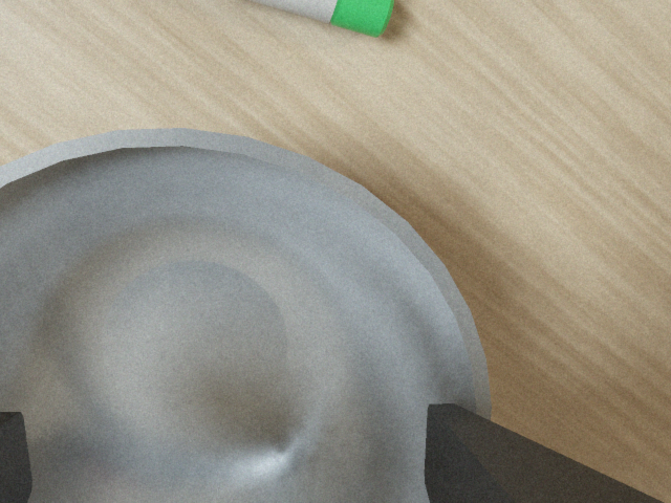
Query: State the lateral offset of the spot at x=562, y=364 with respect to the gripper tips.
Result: For the spot at x=562, y=364: 0.09m to the right.
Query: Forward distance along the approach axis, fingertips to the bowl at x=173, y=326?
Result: 0.04m from the fingertips.
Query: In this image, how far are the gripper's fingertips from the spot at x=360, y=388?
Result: I estimate 0.05m.
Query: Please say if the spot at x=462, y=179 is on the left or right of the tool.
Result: Right, that's it.
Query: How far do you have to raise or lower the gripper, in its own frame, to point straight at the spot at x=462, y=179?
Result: You need 0.04m up.
